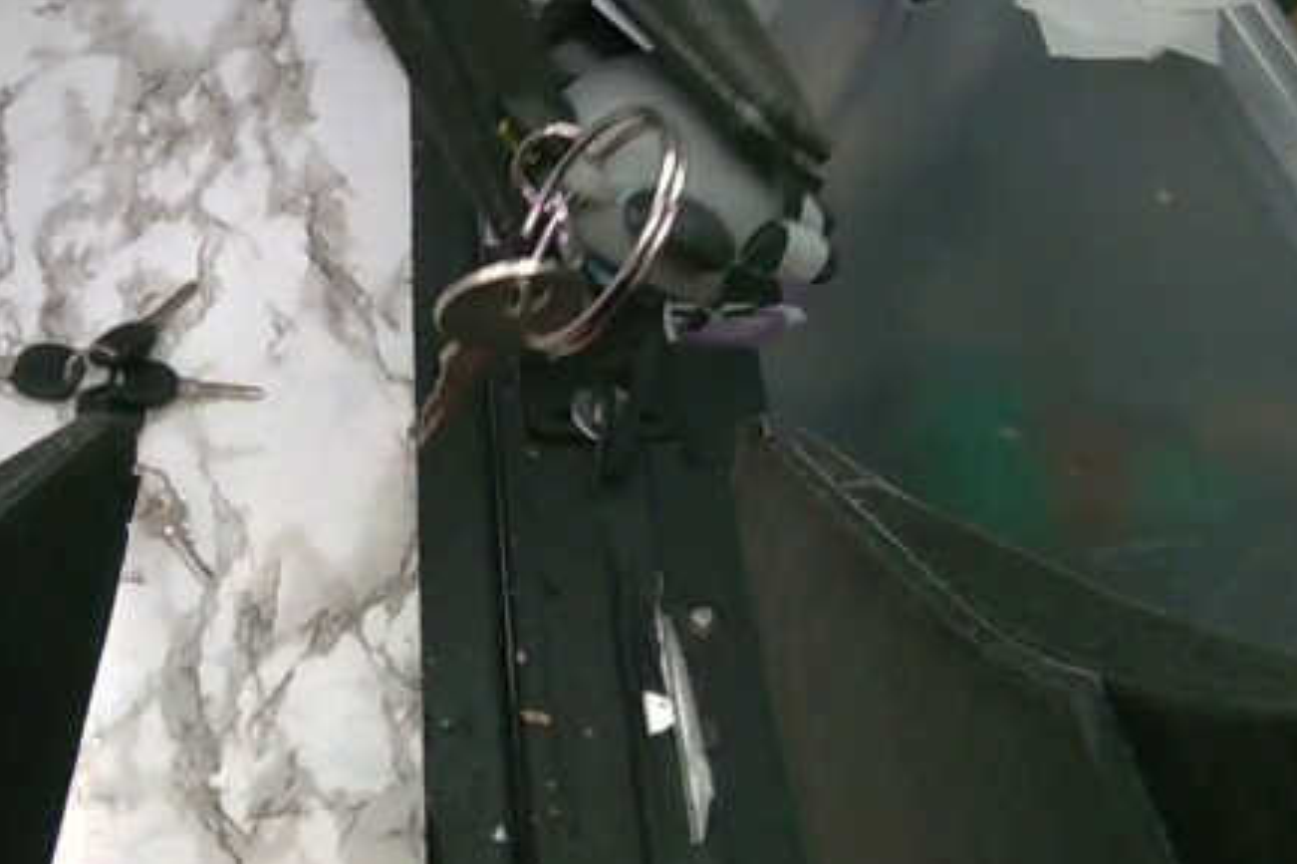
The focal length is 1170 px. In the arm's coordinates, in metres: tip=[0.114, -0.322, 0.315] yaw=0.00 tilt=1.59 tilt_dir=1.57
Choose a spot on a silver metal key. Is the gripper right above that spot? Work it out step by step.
Silver metal key: at (488, 315)
Going straight down, the gripper lands at: (430, 445)
Offset right in the image ≈ 0.003 m
Offset up in the image ≈ -0.006 m, after correcting for the viewing angle (in raw pixels, the point is above the landing spot)
Image right, in the arm's axes = (cos(yaw), sin(yaw)) = (cos(0.00), sin(0.00)) = (1.000, 0.000)
Image up, in the arm's axes = (-sin(yaw), cos(yaw)) = (0.000, 1.000)
Move = offset right × image right + offset up × image up = 0.003 × (1.000, 0.000) + (-0.006) × (0.000, 1.000) = (0.003, -0.006) m
Goal = tip + move = (0.114, -0.322) + (0.003, -0.006) = (0.117, -0.328) m
Distance to move = √(0.003² + (-0.006)²) = 0.007 m
Lined up (within 0.02 m)? 0.007 < 0.02, so yes
